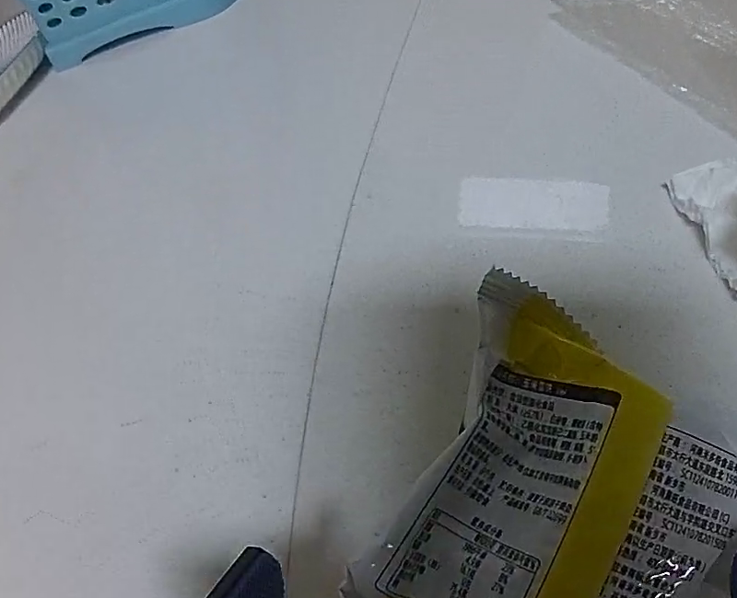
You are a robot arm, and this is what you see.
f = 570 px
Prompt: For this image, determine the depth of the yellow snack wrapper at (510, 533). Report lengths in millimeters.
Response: 114 millimeters.

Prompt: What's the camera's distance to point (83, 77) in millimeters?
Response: 330 millimeters.

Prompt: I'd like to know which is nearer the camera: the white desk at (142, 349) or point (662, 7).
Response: The white desk at (142, 349).

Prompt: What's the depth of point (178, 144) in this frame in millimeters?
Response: 251 millimeters.

